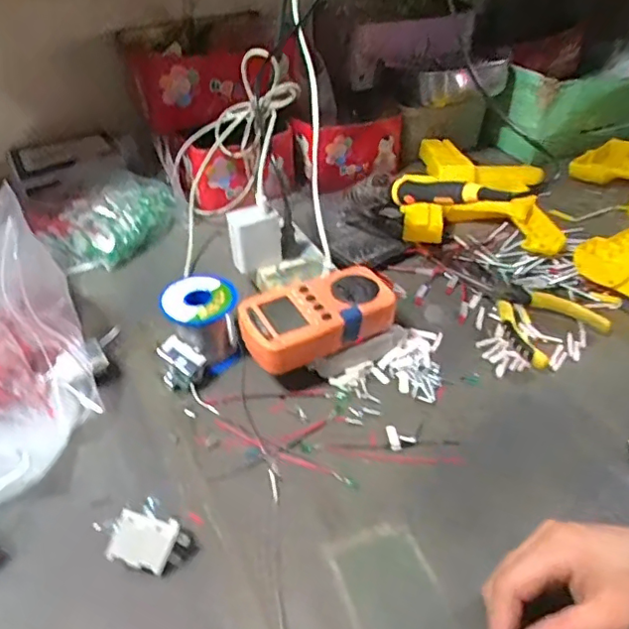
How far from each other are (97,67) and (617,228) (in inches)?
30.61

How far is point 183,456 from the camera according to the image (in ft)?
1.429

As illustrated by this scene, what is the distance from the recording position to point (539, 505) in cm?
40.1

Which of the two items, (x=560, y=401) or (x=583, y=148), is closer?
(x=560, y=401)

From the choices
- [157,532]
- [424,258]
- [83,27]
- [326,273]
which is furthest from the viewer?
[83,27]

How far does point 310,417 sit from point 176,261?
0.298 meters

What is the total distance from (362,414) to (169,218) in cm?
35.9

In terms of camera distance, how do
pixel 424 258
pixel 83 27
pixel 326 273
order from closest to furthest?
pixel 326 273 → pixel 424 258 → pixel 83 27

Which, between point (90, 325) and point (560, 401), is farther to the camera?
point (90, 325)

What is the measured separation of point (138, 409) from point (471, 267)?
372 millimetres

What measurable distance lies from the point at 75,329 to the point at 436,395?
0.319 metres

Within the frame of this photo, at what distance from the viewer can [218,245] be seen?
68.5cm

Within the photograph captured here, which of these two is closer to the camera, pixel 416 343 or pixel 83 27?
pixel 416 343

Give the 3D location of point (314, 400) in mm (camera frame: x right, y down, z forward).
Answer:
(0, 73, 475)

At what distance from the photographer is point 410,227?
2.035 ft

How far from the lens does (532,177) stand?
28.83 inches

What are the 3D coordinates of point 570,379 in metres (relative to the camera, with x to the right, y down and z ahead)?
(0.223, 0.057, 0.487)

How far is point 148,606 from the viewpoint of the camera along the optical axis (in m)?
0.350

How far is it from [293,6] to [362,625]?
0.510 m

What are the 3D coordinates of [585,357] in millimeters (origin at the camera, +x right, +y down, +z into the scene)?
(247, 39, 510)

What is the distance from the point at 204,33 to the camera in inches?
29.28

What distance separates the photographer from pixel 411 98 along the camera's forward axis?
80.7cm

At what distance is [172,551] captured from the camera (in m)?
0.365
